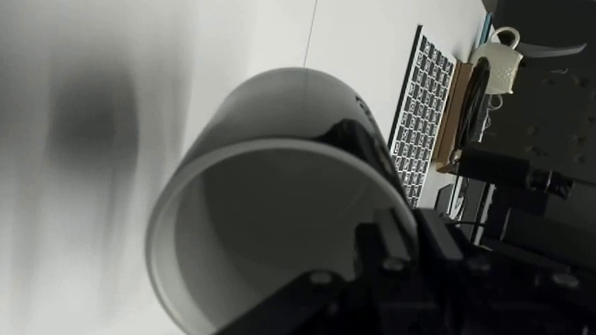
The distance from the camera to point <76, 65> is 0.189 m.
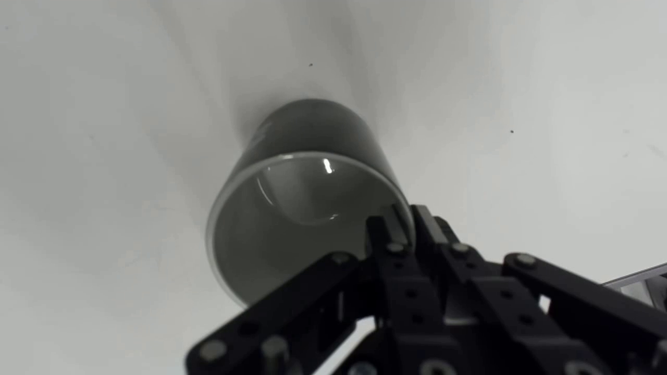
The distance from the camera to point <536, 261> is 0.121 m.
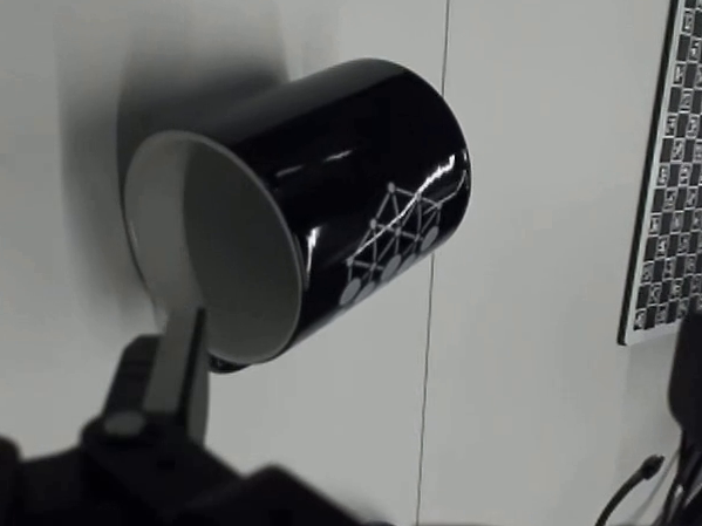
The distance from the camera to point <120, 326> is 0.301 m.
